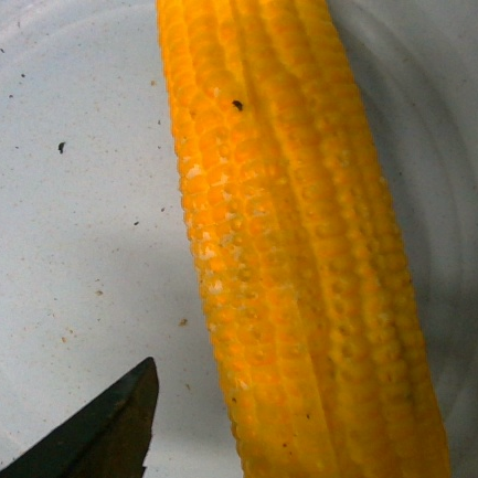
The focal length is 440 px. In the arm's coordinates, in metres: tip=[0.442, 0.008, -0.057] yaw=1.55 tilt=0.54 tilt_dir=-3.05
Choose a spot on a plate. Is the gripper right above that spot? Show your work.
Plate: pixel (66, 282)
Going straight down, the gripper lands at: (323, 368)
Gap right in the image ~ -0.079 m
Gap up in the image ~ 0.017 m
Image right, in the arm's axes = (cos(yaw), sin(yaw)) = (cos(1.55), sin(1.55)) = (0.021, 1.000)
Image up, in the arm's axes = (-sin(yaw), cos(yaw)) = (-1.000, 0.021)
Move = gap right * image right + gap up * image up = -0.079 * (0.021, 1.000) + 0.017 * (-1.000, 0.021) = (-0.019, -0.079) m
Goal = tip + move = (0.442, 0.008) + (-0.019, -0.079) = (0.423, -0.071) m
Length of the move = sqrt((-0.019)**2 + (-0.079)**2) = 0.081 m
Lined up (within 0.02 m)? 0.081 >= 0.02, so no
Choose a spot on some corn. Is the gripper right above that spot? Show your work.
Corn: pixel (305, 284)
Going straight down, the gripper lands at: (323, 368)
Gap right in the image ~ -0.003 m
Gap up in the image ~ 0.020 m
Image right, in the arm's axes = (cos(yaw), sin(yaw)) = (cos(1.55), sin(1.55)) = (0.021, 1.000)
Image up, in the arm's axes = (-sin(yaw), cos(yaw)) = (-1.000, 0.021)
Move = gap right * image right + gap up * image up = -0.003 * (0.021, 1.000) + 0.020 * (-1.000, 0.021) = (-0.020, -0.003) m
Goal = tip + move = (0.442, 0.008) + (-0.020, -0.003) = (0.422, 0.005) m
Length of the move = sqrt((-0.020)**2 + (-0.003)**2) = 0.02022 m
Lined up (within 0.02 m)? 0.02022 >= 0.02, so no
